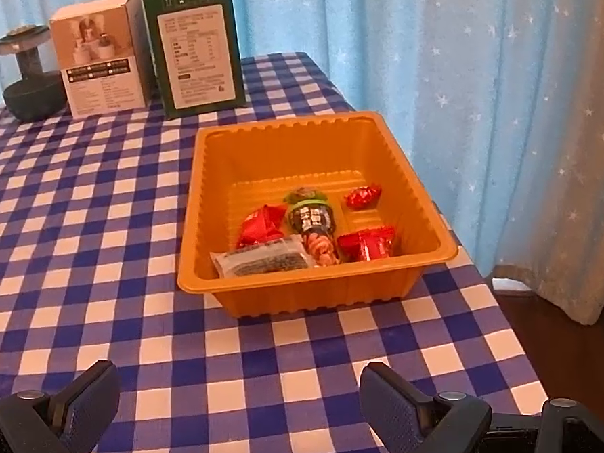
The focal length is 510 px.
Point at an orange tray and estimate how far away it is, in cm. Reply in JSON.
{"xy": [246, 167], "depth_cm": 59.6}
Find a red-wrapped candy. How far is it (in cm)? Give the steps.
Location: (370, 243)
Edge pixels: (341, 249), (393, 239)
Size in the image = sqrt((393 - 341)^2 + (249 - 239)^2) = 53 px
Physical size: about 4.9 cm
Depth = focal length * physical size / size in the image = 510 * 4.9 / 53 = 47.2 cm
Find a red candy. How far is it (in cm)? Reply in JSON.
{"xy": [261, 225], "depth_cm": 49.1}
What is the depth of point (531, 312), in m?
1.33
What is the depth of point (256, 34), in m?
0.98
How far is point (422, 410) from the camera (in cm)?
9.2
